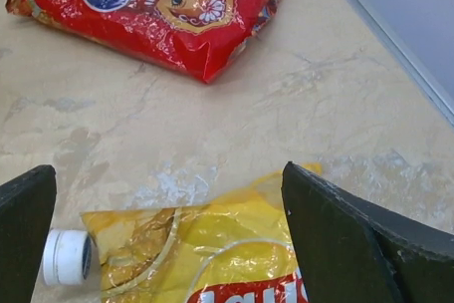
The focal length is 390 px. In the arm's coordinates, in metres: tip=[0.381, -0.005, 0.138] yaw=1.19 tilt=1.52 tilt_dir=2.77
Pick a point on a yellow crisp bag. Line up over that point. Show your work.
Yellow crisp bag: pixel (222, 290)
Going straight down, the gripper lands at: (178, 246)
Error right in the image ≈ 0.022 m
Error up in the image ≈ -0.020 m
Image right, in the arm's axes = (cos(yaw), sin(yaw)) = (cos(1.19), sin(1.19)) = (0.372, 0.928)
Image up, in the arm's axes = (-sin(yaw), cos(yaw)) = (-0.928, 0.372)
Move = error right · image right + error up · image up = 0.022 · (0.372, 0.928) + (-0.020) · (-0.928, 0.372) = (0.027, 0.013) m
Target = tip + move = (0.381, -0.005) + (0.027, 0.013) = (0.408, 0.008) m
Distance to move = √(0.027² + 0.013²) = 0.030 m
Lined up already (within 0.02 m)? 0.030 ≥ 0.02, so no
